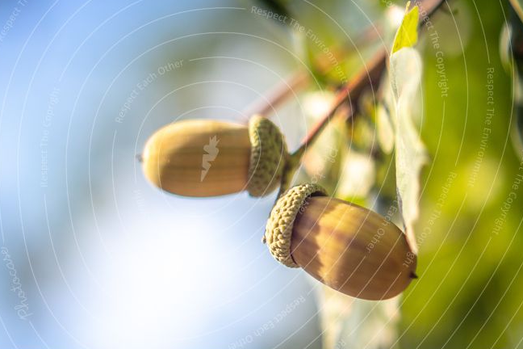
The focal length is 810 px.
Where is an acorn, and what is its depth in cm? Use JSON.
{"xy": [340, 244], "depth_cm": 14.7}
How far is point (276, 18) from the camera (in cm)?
19.9
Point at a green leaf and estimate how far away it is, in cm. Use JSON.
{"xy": [407, 133], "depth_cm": 14.2}
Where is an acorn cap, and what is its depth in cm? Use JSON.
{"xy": [287, 220], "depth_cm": 15.8}
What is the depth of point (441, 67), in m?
0.179
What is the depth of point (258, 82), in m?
0.207
